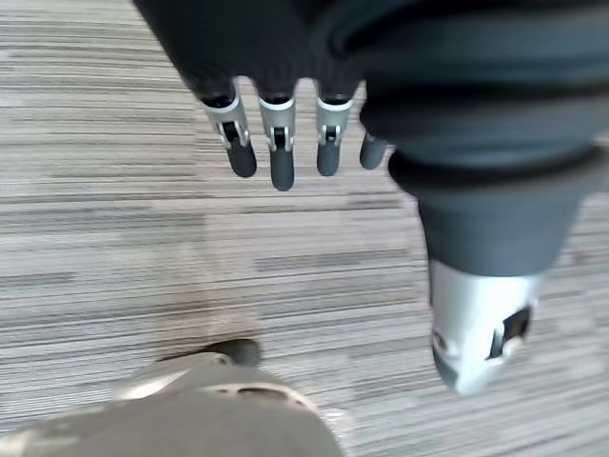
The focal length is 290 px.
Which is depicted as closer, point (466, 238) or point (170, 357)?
point (466, 238)

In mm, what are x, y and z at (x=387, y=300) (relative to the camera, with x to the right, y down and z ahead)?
(159, 137, 623)

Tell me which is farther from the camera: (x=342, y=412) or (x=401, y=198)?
(x=401, y=198)

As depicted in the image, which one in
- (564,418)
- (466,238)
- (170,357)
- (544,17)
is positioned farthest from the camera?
(564,418)

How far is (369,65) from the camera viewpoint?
64 mm

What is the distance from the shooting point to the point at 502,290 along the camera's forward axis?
78 mm

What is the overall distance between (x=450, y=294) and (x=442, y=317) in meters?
0.012

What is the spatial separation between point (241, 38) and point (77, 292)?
0.606 m

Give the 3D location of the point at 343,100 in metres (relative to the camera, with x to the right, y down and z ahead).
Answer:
(0.011, -0.053, 0.113)

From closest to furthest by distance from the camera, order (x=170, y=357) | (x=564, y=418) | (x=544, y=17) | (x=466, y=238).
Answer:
(x=544, y=17)
(x=466, y=238)
(x=170, y=357)
(x=564, y=418)

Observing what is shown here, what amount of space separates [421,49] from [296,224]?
563 mm

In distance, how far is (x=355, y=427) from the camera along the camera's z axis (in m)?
0.552

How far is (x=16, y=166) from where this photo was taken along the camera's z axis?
0.521 m

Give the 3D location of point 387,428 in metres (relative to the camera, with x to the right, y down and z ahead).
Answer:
(0.144, 0.374, 0.565)

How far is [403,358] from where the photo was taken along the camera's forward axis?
1.976 feet

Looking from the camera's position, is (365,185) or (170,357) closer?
(170,357)

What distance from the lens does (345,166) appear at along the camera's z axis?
26.56 inches

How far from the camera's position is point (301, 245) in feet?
1.993

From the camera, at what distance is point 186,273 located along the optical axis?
54.5 cm

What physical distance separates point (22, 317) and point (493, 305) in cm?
67.4

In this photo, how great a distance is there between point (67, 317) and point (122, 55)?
53.8 cm

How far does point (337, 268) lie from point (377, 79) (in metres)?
0.559

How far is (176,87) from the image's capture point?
624 mm
